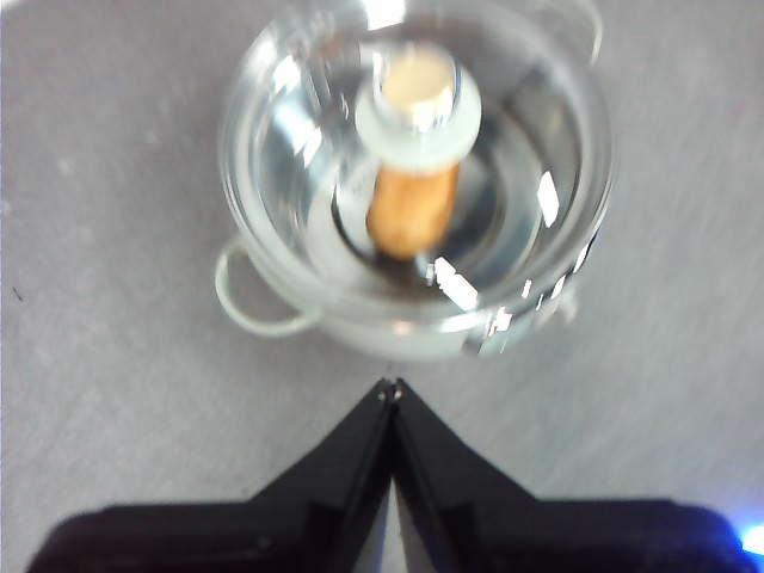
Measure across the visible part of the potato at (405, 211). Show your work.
Real size ≈ 5.4 cm
Edges: (368, 211), (451, 211)
Size in pixels = 451 - 368 = 83 px
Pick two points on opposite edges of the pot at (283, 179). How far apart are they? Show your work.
Real size ≈ 23.3 cm
Edges: (222, 179), (609, 179)
Size in pixels = 609 - 222 = 387 px
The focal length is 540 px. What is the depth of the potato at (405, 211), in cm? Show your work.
Depth = focal length × real size / size in pixels = 540 × 5.4 / 83 = 35.1 cm
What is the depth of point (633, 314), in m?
0.440
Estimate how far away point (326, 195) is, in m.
0.425
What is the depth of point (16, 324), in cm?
47.2
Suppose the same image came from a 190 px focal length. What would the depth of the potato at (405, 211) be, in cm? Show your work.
Depth = focal length × real size / size in pixels = 190 × 5.4 / 83 = 12.4 cm
